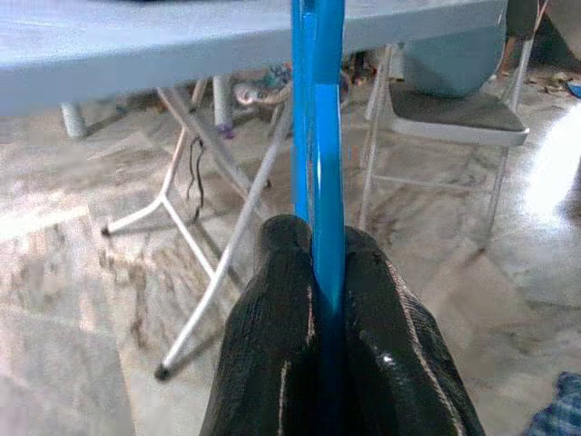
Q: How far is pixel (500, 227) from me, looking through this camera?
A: 1296 mm
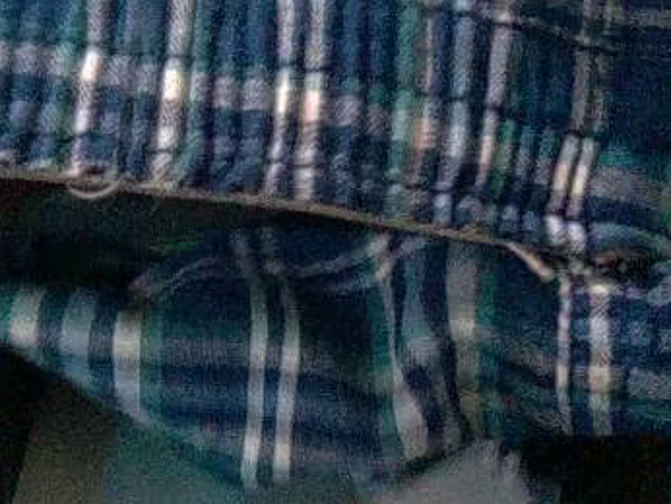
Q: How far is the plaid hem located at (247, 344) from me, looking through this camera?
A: 68 mm
